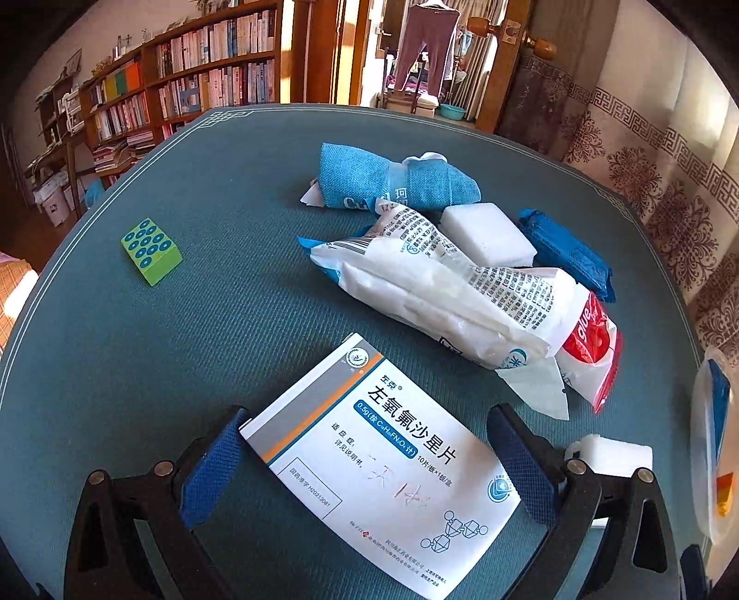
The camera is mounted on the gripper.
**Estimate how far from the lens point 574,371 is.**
approx. 13.0 centimeters

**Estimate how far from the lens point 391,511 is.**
approx. 8.4 centimeters

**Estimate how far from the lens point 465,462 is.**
approx. 9.4 centimeters

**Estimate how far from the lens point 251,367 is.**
approx. 12.6 centimeters

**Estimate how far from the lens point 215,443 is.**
approx. 8.0 centimeters

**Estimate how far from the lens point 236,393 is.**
approx. 11.9 centimeters

